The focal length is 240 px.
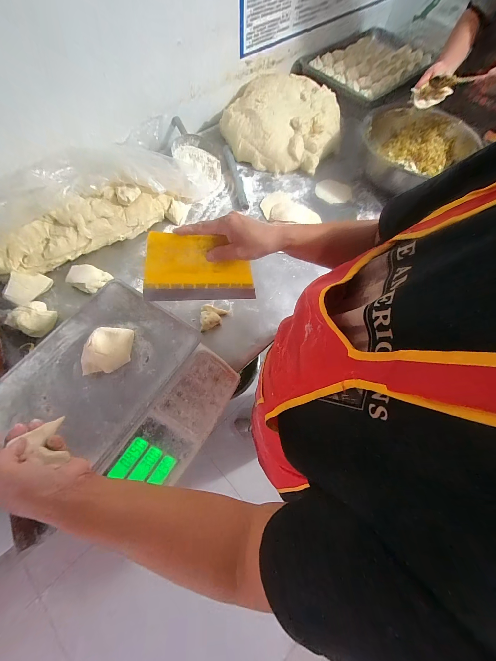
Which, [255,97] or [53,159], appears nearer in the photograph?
[53,159]

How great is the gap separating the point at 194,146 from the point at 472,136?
34.61 inches

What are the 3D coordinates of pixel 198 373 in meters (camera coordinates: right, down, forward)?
(-0.099, 0.085, 0.481)

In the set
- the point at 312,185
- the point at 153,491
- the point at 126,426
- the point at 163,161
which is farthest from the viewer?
the point at 312,185

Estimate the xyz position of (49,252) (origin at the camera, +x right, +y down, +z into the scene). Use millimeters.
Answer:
(-495, -195, 602)

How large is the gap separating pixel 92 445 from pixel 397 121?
4.190ft

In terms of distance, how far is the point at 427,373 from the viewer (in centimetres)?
15.5

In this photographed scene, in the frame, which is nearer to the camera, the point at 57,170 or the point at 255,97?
the point at 57,170

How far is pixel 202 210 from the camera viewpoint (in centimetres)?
75.8

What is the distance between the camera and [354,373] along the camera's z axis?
0.689ft

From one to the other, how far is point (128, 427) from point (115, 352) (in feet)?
0.42

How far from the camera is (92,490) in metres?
0.27

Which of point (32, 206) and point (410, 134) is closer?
point (32, 206)

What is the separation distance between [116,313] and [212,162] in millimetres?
612

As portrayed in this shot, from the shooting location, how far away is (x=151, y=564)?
9.53 inches

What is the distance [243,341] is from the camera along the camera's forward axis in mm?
611

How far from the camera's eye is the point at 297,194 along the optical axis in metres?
0.80

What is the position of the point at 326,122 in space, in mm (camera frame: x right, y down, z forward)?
(273, -729, 845)

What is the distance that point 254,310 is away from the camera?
0.63 metres

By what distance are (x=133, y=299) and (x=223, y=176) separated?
0.58 meters

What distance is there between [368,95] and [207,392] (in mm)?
1263

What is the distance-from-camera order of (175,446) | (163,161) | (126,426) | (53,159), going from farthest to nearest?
(163,161), (53,159), (175,446), (126,426)

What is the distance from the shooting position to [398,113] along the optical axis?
32.86 inches
